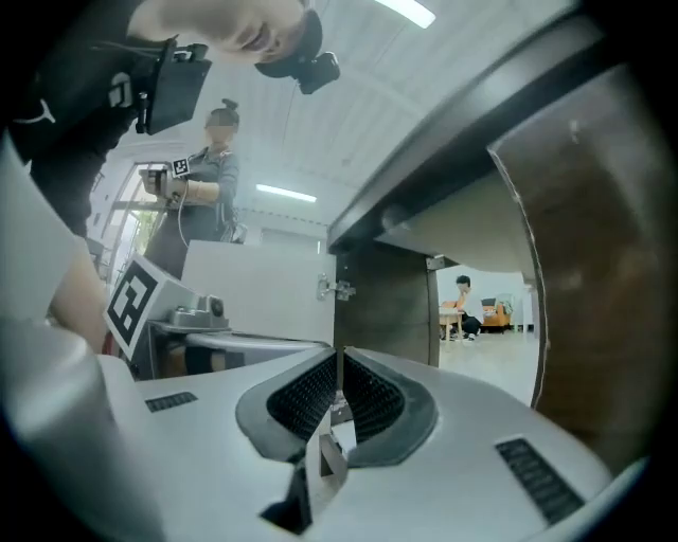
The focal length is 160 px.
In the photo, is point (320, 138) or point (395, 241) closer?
point (395, 241)

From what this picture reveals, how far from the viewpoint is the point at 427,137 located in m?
0.139

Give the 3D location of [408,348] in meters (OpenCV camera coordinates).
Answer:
(0.218, 0.252, 0.463)

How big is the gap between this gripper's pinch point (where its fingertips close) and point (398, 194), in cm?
19.5

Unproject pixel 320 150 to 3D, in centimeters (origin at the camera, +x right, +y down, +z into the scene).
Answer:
(-32.8, -193.8, 221.0)

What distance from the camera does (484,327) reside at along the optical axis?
2.288m

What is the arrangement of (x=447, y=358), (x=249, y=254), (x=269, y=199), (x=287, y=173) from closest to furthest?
(x=249, y=254)
(x=447, y=358)
(x=287, y=173)
(x=269, y=199)

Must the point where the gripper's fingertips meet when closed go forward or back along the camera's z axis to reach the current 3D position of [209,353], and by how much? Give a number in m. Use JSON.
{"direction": "back", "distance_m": 0.021}

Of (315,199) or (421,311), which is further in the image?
(315,199)

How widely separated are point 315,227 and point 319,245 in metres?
0.569

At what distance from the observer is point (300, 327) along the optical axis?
0.331 m

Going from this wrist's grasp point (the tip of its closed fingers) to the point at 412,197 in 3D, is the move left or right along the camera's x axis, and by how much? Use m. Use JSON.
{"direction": "right", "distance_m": 0.097}

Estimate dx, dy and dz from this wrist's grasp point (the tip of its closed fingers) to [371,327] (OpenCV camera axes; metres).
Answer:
(0.091, 0.104, 0.316)

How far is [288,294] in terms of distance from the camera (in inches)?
13.33

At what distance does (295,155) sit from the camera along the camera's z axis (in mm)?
2268

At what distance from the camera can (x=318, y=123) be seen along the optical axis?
172.5cm

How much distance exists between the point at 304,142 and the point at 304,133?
0.155 meters

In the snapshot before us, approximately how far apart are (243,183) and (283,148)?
137.1 cm

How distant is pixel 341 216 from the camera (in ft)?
1.162

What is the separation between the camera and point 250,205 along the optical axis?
3683 millimetres

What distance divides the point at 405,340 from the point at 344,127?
8.536 feet

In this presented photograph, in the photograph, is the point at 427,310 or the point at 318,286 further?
the point at 427,310

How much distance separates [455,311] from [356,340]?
71.61 inches

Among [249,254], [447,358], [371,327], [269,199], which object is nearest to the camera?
[249,254]

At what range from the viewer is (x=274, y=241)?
4.311m

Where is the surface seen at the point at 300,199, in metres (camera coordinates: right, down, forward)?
(-0.952, -1.680, 3.514)

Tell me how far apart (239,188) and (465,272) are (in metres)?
5.592
